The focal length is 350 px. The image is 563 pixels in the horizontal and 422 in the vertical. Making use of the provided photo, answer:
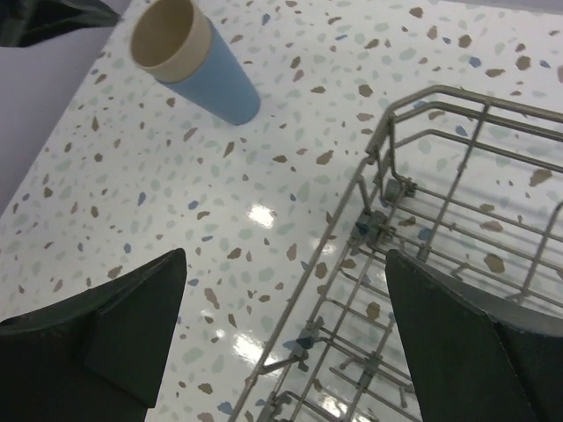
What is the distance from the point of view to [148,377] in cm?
11.0

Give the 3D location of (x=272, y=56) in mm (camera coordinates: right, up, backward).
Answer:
(-23, 231, -498)

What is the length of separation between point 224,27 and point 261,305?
43.2cm

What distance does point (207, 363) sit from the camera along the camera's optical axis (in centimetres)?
40.3

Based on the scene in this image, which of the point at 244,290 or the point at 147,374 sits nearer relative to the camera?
the point at 147,374

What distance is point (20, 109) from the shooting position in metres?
0.57

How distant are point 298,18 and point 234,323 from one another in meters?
0.43

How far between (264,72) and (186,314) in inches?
13.68

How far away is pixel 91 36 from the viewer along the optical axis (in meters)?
0.62

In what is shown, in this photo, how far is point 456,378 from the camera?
8.7 centimetres

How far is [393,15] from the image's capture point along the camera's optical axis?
45.6cm

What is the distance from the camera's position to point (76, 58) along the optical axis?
0.61 metres

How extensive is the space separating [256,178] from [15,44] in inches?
10.72

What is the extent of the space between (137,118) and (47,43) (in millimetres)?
212

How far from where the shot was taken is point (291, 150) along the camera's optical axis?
447 millimetres

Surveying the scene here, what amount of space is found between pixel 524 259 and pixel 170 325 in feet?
1.14

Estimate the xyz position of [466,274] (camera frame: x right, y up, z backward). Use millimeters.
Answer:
(181, -59, -349)

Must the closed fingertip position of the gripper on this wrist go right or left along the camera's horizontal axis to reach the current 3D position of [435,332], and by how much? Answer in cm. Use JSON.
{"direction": "right", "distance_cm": 4.4}

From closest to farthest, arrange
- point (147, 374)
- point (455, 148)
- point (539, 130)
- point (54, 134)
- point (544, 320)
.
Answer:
point (544, 320), point (147, 374), point (539, 130), point (455, 148), point (54, 134)

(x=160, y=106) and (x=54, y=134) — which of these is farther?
(x=54, y=134)

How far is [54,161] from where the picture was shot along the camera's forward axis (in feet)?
1.89

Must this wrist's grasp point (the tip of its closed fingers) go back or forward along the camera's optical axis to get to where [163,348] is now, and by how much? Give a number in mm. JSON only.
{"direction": "back", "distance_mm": 27}

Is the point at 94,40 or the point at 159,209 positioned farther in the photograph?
the point at 94,40

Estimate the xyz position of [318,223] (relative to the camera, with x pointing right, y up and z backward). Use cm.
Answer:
(3.6, -0.9, -40.9)

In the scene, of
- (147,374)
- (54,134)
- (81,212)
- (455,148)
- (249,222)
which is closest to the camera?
(147,374)

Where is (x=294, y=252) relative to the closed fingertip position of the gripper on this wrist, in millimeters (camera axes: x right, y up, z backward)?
(8, -25, -260)

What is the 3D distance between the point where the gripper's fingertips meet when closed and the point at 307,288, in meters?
0.25
